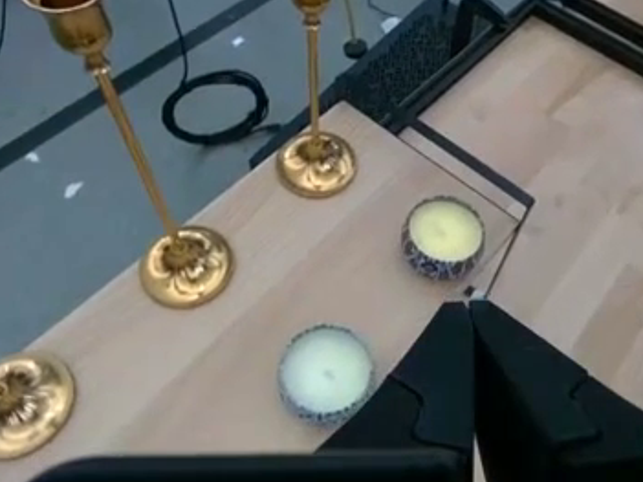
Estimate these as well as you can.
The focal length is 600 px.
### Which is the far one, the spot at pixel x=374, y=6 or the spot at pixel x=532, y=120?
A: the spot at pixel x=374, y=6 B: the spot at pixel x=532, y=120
A

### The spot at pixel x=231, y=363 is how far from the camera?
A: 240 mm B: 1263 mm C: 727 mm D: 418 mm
D

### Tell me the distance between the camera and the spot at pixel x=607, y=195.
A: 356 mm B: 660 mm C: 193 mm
B

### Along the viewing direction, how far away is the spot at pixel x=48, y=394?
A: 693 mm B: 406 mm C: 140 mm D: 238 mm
B

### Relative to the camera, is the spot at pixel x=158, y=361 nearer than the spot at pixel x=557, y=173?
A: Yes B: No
A

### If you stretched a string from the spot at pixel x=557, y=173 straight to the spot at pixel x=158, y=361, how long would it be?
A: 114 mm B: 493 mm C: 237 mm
B

